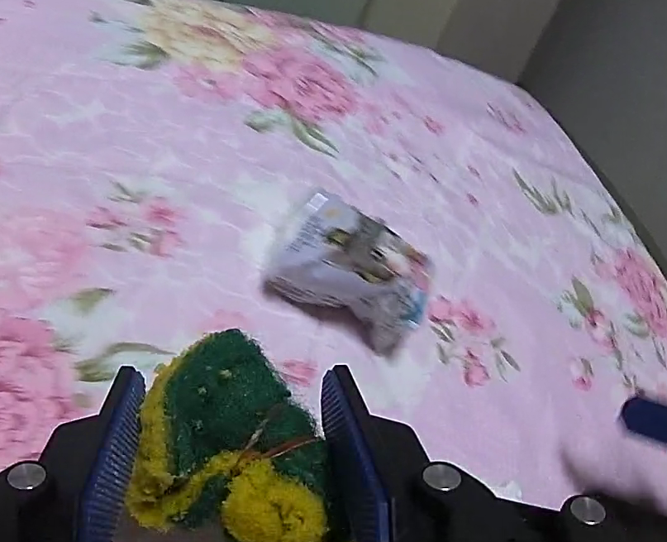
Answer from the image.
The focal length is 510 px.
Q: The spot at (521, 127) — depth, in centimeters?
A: Approximately 43.5 cm.
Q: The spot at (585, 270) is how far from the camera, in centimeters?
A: Somewhere near 32.6 cm.
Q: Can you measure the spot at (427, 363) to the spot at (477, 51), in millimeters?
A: I get 1050 mm.
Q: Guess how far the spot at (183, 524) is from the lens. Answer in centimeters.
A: Close to 9.7 cm.
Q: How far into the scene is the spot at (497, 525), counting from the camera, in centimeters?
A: The camera is 6.9 cm from the spot at (497, 525).
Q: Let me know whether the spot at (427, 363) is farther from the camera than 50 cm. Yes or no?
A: no
